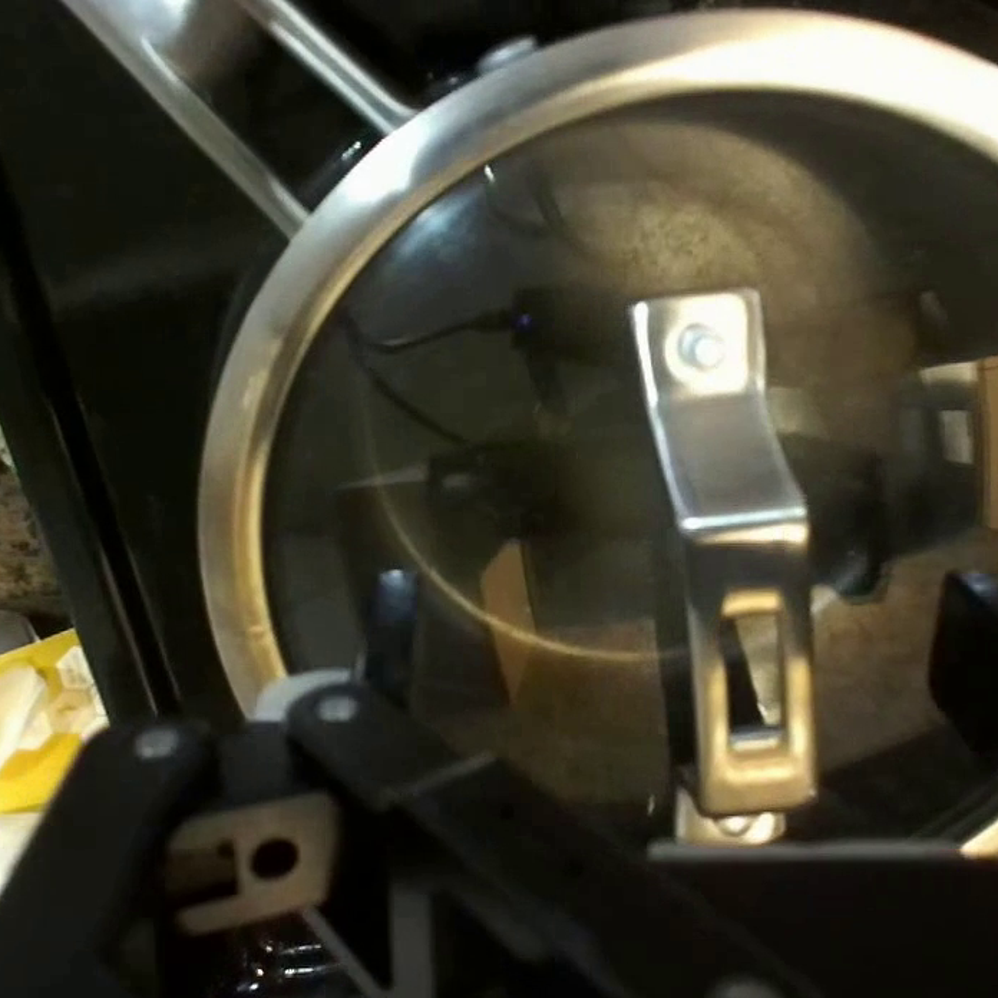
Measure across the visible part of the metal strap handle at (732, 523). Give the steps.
Actual span ≈ 7.9 cm
Edges: (704, 294), (768, 810)
Span in the image = sqrt((768 - 704)^2 + (810 - 294)^2) = 520 px
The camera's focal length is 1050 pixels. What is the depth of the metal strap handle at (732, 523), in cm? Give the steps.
Depth = focal length * actual span / span in the image = 1050 * 7.9 / 520 = 16.0 cm
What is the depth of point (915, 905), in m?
0.088
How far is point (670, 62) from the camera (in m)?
0.155
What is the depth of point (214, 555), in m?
0.186
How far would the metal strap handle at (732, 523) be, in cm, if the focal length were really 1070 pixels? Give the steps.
Depth = focal length * actual span / span in the image = 1070 * 7.9 / 520 = 16.3 cm
